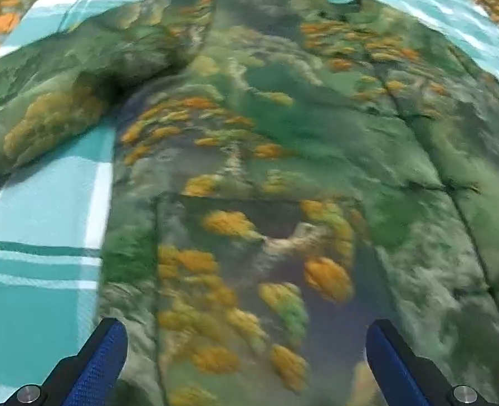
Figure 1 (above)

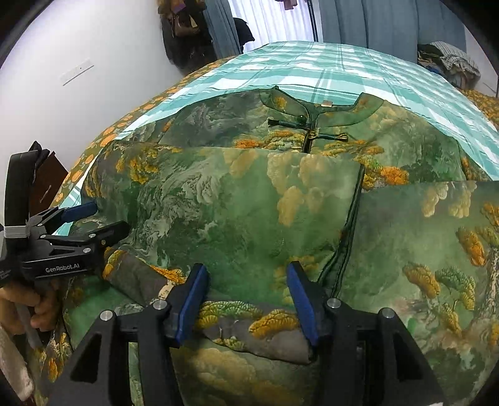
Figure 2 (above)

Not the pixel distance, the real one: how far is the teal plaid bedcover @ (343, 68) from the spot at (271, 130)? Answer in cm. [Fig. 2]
47.6

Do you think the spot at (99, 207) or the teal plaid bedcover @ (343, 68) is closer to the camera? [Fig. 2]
spot at (99, 207)

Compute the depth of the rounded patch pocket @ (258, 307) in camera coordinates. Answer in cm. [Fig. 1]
17.4

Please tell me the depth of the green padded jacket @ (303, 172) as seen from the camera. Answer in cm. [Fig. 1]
24.2

